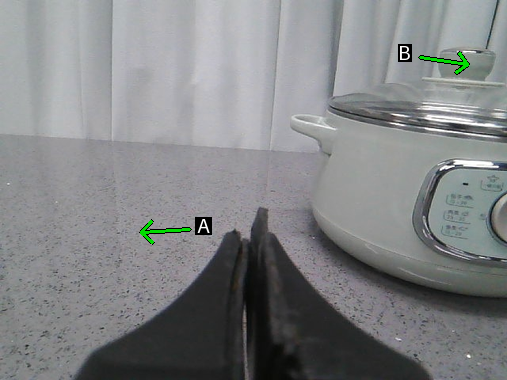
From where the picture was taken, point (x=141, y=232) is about forty centimetres away.
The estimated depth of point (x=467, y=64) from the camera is thirty-five centimetres.
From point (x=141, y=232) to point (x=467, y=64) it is thirty-five centimetres.
